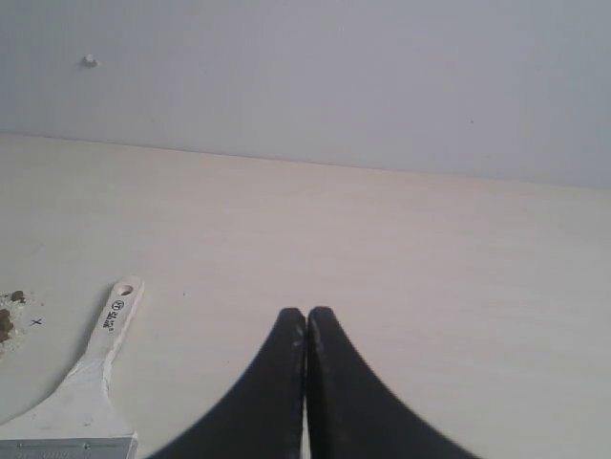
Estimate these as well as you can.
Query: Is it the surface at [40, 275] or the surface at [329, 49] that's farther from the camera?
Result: It would be the surface at [329, 49].
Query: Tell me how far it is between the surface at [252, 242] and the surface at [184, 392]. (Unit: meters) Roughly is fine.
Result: My estimate is 0.19 metres.
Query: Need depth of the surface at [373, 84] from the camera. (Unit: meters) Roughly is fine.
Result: It's about 0.61 metres away.
